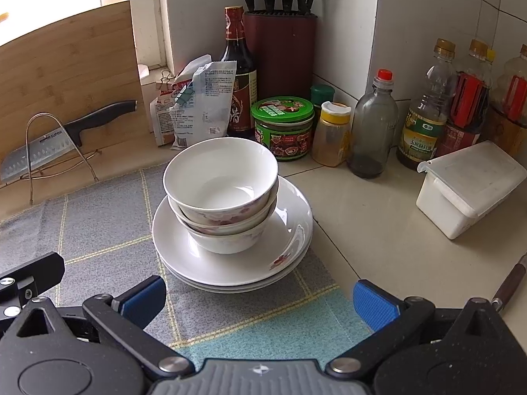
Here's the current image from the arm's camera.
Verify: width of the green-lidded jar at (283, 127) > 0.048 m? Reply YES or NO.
YES
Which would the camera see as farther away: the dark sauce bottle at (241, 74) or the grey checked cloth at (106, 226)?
the dark sauce bottle
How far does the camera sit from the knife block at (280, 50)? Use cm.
approximately 44.4 cm
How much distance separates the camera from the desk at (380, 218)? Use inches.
approximately 15.1 in
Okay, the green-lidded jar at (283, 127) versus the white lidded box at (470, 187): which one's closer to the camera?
the white lidded box
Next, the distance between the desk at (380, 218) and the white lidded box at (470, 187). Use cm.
approximately 14.0 cm
